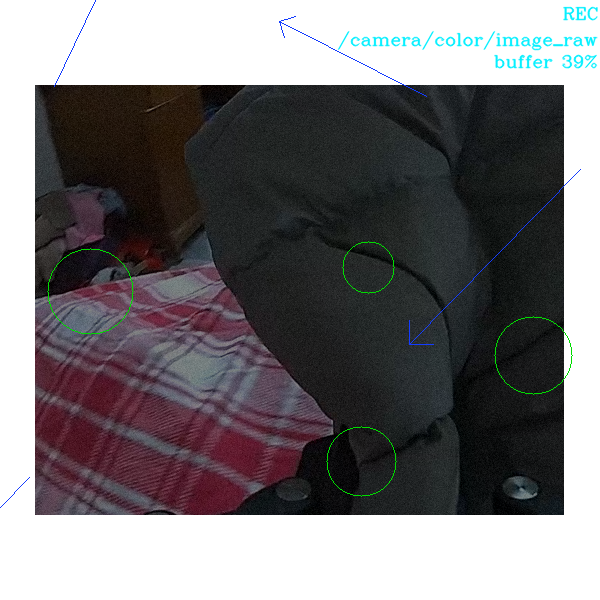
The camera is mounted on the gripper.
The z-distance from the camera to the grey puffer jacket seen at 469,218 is 107 mm.
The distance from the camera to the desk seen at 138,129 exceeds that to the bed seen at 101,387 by 1105 mm.
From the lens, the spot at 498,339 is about 107 mm away.
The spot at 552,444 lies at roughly 98 mm from the camera.
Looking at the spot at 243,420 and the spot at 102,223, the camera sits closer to the spot at 243,420.
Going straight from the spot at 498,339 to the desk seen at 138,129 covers 1601 mm.
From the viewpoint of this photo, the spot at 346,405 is 90 mm away.
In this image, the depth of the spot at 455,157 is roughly 105 mm.
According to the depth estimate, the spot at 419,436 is 86 mm from the camera.
